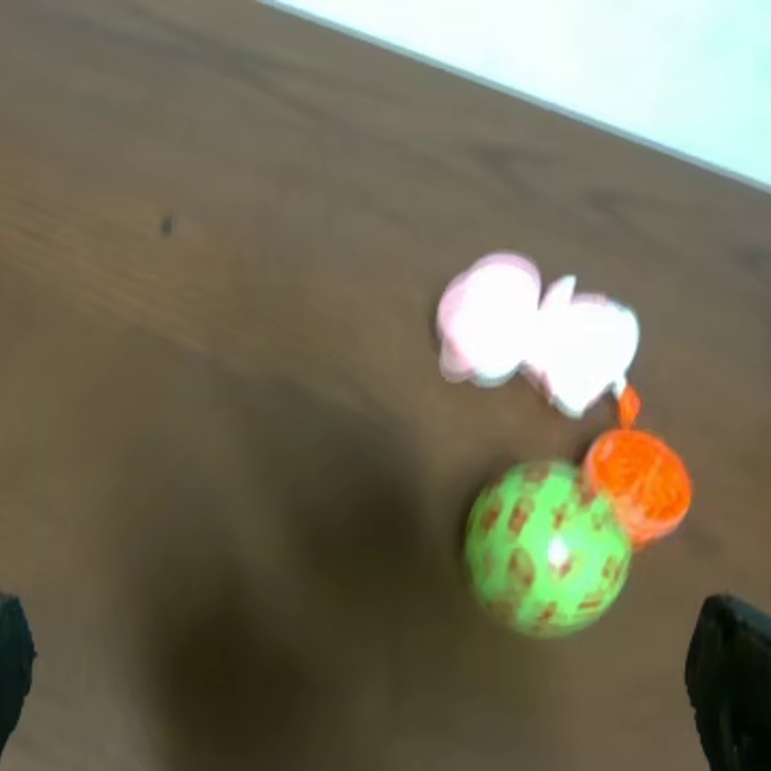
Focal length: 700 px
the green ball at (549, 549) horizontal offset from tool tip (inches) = right 2.9
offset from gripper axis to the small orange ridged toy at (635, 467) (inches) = right 5.4, down 4.2
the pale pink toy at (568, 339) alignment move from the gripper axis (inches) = right 4.5, down 2.4
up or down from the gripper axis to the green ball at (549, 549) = down
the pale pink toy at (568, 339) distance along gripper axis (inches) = 10.2
